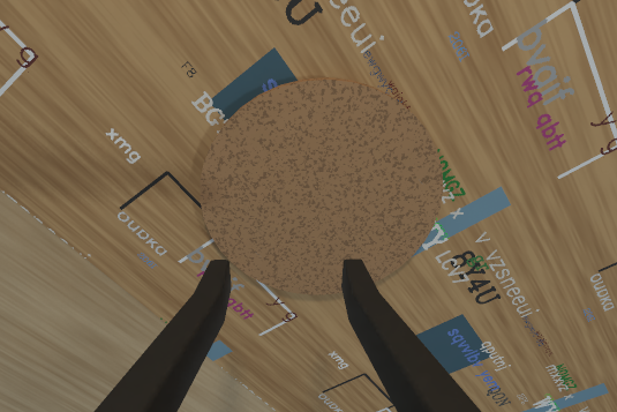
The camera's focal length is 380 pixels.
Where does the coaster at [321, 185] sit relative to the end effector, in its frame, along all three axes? Right by 15 mm / up by 13 mm / forward by 45 mm.
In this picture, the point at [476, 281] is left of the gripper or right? Right.
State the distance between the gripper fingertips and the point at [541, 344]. 173 mm.
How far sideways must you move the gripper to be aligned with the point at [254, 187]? Left by 13 mm.
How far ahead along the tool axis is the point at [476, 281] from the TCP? 50 mm.
